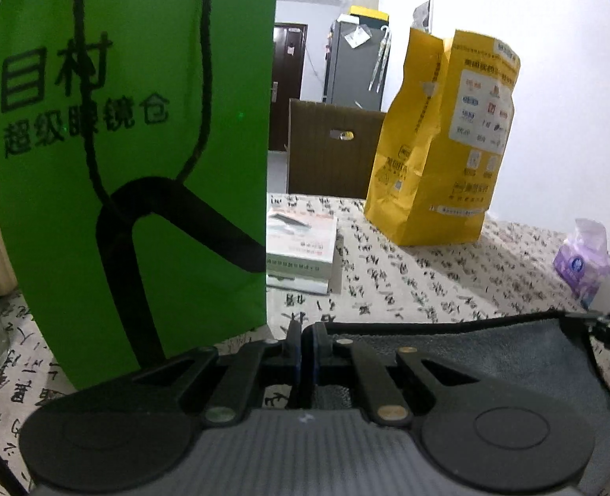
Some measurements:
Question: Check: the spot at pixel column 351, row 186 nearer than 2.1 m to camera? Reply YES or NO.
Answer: YES

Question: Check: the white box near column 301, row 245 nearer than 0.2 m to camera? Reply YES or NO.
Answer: NO

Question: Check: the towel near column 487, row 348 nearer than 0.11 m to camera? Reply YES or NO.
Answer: NO

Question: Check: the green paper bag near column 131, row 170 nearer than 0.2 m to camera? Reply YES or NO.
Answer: YES

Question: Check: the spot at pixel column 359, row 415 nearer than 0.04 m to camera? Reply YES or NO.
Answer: NO

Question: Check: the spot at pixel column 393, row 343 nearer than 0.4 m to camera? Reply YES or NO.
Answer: YES

